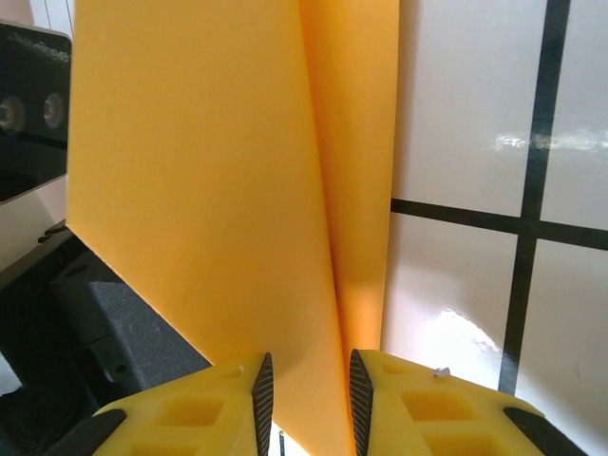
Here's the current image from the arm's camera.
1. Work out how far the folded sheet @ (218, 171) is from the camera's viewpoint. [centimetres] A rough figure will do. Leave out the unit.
9
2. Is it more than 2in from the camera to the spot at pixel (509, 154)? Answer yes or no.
yes
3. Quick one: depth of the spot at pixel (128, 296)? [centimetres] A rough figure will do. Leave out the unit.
10
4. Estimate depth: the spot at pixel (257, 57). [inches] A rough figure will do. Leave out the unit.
3
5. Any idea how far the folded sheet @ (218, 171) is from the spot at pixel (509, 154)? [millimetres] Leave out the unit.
65
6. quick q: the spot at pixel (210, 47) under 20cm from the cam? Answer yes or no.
yes
